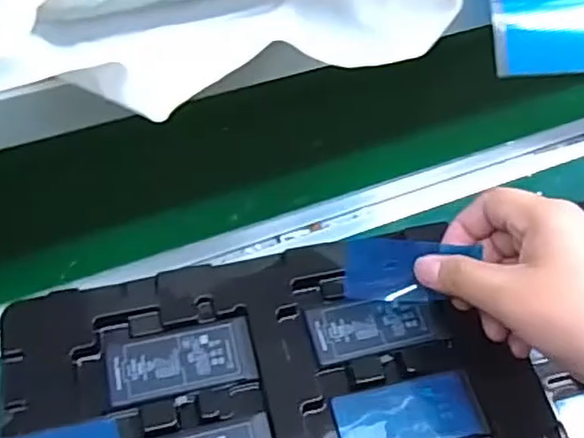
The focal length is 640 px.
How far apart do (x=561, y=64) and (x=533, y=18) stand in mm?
36

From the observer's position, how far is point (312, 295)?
1.235 ft

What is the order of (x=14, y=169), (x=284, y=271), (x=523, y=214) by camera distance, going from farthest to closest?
1. (x=14, y=169)
2. (x=284, y=271)
3. (x=523, y=214)

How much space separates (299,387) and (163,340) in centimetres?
7.8

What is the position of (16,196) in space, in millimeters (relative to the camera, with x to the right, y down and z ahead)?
(-344, -28, 801)

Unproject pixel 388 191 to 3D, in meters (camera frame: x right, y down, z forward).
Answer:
(0.096, -0.027, 0.638)

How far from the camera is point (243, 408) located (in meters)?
0.334

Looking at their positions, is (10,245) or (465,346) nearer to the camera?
(465,346)

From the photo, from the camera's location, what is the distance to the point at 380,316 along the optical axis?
1.207 ft

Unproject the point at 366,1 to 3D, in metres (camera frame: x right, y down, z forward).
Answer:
(0.042, -0.123, 0.364)

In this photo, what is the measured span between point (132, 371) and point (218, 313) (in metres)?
0.055

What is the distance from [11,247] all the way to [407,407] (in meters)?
0.622

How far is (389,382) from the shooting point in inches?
13.73

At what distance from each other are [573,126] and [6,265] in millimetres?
686

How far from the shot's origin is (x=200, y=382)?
34.0cm

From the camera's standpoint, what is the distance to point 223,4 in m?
0.383

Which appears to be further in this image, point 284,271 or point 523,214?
point 284,271

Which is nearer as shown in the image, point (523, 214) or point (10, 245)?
point (523, 214)

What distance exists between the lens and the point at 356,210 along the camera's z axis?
616 mm

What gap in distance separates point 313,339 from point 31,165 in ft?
1.910

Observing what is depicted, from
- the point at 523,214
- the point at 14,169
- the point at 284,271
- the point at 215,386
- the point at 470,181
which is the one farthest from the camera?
the point at 14,169

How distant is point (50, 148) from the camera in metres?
0.828

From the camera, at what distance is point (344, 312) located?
0.368 meters
